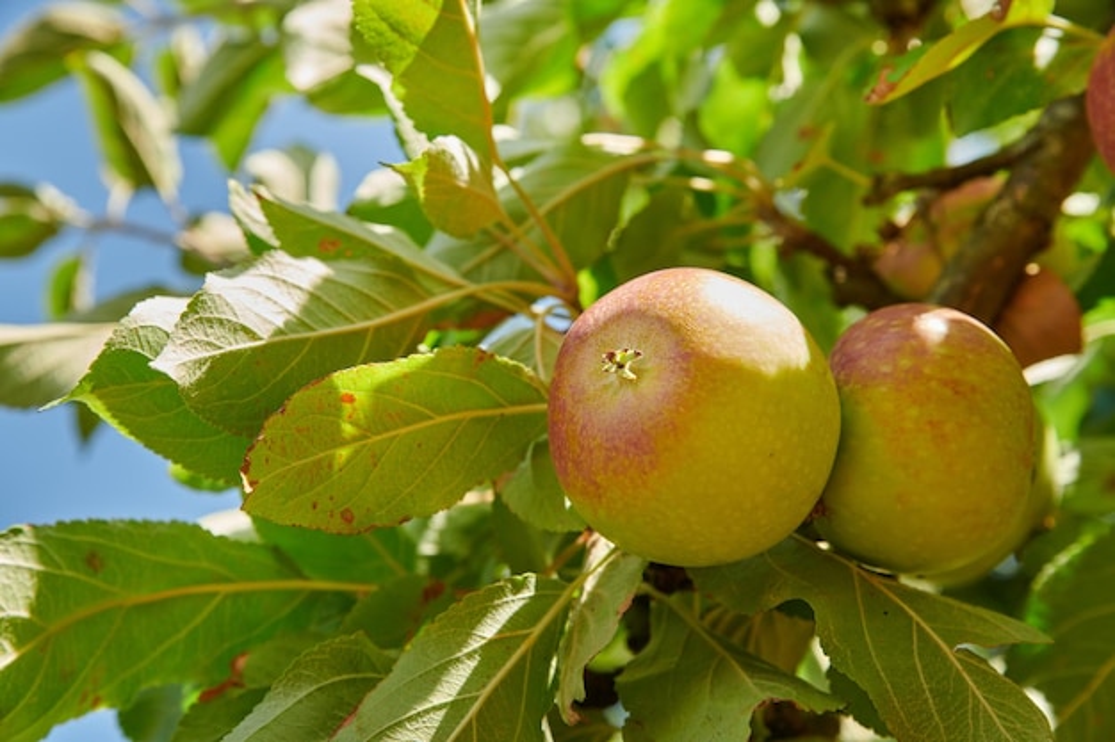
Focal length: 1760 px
<question>Measure the width of the green leaf at 394,440 from the image.</question>
<answer>The green leaf at 394,440 has a width of 4.0 cm.</answer>
<question>Let me know the length of the green leaf at 394,440.</question>
<answer>From one end to the other, the green leaf at 394,440 is roughly 8.1 cm.</answer>
<question>Width of the apple at 691,417 please.</question>
<answer>The span of the apple at 691,417 from edge to edge is 7.0 cm.</answer>
<question>The cluster of apple at 795,429 — how long is it?</question>
<answer>The estimate for the length of the cluster of apple at 795,429 is 12.1 cm.</answer>
<question>Say the depth of the cluster of apple at 795,429.</question>
<answer>The distance from the camera to the cluster of apple at 795,429 is 41.6 cm.</answer>
